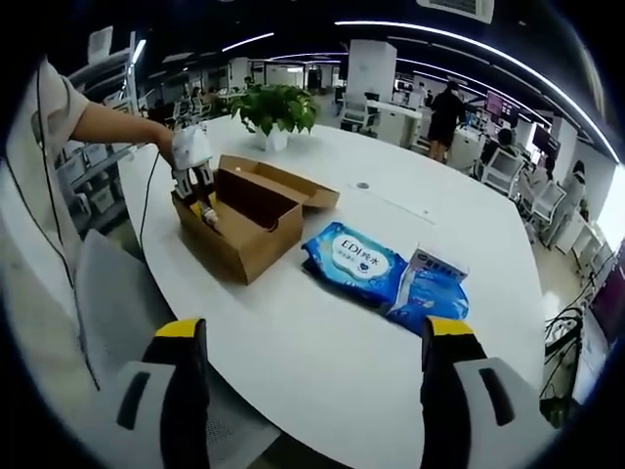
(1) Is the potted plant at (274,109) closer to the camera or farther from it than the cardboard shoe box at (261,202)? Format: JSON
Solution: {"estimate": "farther"}
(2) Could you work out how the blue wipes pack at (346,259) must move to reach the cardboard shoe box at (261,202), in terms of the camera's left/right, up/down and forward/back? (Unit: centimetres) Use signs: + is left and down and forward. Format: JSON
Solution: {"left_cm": 17.3, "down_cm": -11.2, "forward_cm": 9.6}
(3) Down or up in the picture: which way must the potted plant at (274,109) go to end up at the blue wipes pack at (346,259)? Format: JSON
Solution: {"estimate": "down"}
